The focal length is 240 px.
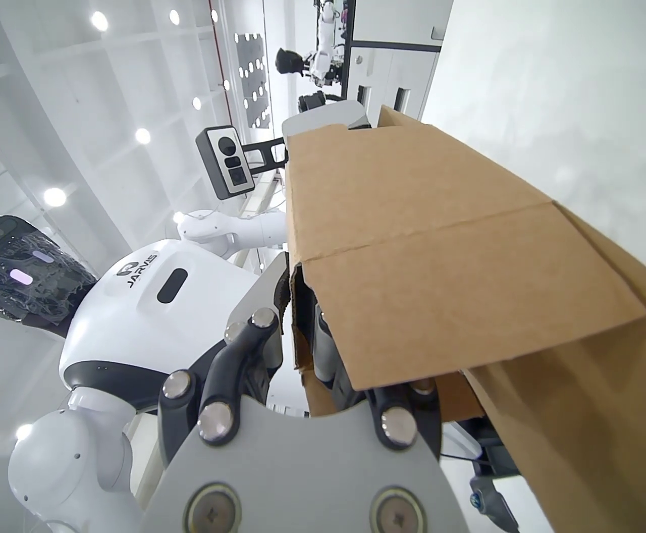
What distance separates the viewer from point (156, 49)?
14.976 ft

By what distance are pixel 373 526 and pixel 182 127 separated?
273.15 inches

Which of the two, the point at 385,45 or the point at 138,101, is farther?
the point at 138,101

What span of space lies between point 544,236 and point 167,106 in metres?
6.735

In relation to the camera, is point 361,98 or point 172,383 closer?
point 172,383

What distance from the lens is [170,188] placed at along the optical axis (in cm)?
503.8

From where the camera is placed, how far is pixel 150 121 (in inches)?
180.25

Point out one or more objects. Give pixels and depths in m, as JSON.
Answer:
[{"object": "carton", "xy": [429, 242], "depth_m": 0.072}]

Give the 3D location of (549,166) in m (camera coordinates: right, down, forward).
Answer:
(0.244, -0.097, 0.229)

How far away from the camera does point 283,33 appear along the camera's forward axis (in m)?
5.578

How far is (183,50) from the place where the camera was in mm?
5181

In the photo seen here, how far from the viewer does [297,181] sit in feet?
0.320

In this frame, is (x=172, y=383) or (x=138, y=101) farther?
(x=138, y=101)

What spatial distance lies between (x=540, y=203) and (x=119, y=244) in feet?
16.506

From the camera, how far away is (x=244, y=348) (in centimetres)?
7.5

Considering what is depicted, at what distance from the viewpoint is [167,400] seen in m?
0.067

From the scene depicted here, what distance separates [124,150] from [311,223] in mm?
5459

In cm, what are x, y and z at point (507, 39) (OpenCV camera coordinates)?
(26.8, -30.5, 29.3)
